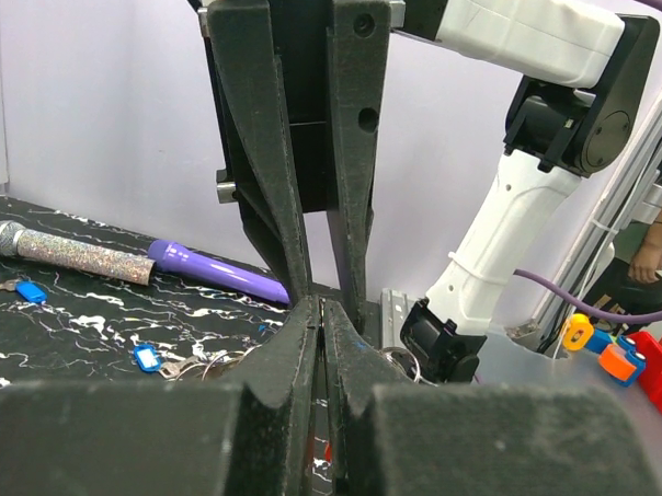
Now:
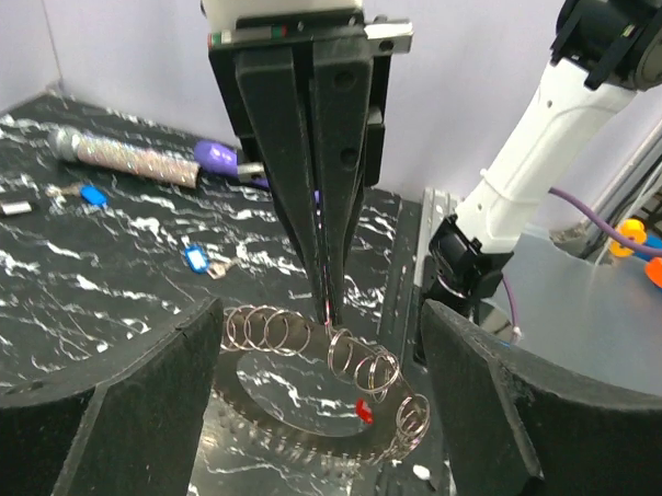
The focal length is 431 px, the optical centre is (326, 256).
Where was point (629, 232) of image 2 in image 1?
[578, 325]
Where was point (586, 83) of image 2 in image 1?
[540, 167]
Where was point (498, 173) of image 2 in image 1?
[466, 253]
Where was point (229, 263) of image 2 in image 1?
[184, 362]
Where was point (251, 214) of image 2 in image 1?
[208, 311]
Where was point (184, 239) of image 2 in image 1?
[133, 337]
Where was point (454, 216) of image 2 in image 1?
[425, 299]
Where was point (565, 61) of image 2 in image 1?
[517, 151]
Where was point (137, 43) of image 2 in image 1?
[97, 147]
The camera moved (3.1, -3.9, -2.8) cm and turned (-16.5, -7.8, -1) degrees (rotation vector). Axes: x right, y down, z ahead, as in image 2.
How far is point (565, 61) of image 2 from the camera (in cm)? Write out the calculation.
In image 1: (517, 151)
Lens distortion: small
Without the rotation = (517, 151) rotated by (16.5, 7.8, 1) degrees = (627, -6)
Disparity in y = -6 - 61 = -67 px
Pixels from centre = -6 - 256 = -262 px
Depth = (focal length · move down - pixels from centre · move ahead) / disparity = (431 · (-3.9) - (-262) · (-2.8)) / (-67) = (-1680.9 - 733.6) / (-67) = -2414.5 / (-67) = 36.0 cm
